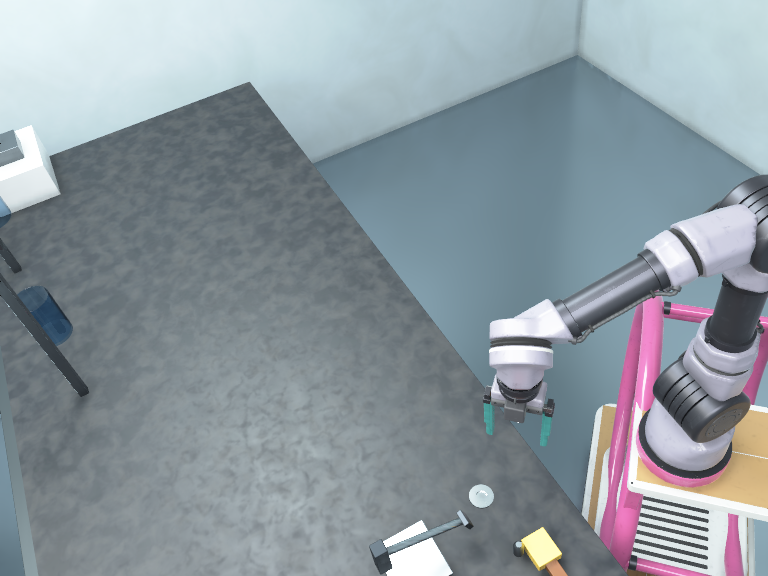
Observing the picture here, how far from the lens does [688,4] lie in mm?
3368

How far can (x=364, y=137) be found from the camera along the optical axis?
3.943m

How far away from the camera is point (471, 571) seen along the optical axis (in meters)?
1.440

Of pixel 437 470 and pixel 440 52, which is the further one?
pixel 440 52

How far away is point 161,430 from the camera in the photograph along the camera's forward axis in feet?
5.770

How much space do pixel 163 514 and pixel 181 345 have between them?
0.491m

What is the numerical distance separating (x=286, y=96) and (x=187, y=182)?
4.223 feet

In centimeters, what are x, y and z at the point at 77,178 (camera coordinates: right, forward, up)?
(-109.5, 251.8, 39.1)

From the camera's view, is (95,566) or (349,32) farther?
(349,32)

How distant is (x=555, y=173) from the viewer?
3595mm

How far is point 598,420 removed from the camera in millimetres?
2424

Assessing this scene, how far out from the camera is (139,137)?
2.646m

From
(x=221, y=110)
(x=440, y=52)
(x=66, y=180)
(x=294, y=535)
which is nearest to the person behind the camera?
(x=294, y=535)

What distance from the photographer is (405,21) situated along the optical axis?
11.787 ft

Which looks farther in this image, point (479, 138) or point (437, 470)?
point (479, 138)

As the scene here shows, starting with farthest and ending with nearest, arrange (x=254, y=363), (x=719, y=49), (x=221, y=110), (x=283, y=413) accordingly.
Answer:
(x=719, y=49), (x=221, y=110), (x=254, y=363), (x=283, y=413)

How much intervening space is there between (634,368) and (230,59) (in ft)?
7.454

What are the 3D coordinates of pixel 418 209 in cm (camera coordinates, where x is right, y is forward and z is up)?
(17.3, 353.6, 39.4)

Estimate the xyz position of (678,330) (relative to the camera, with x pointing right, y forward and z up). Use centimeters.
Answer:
(119.6, 286.2, -17.3)

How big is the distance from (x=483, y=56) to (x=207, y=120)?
1.912m

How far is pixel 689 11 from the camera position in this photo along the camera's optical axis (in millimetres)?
3380

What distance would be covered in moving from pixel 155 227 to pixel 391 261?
1292 mm

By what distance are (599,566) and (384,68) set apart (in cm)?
290.0
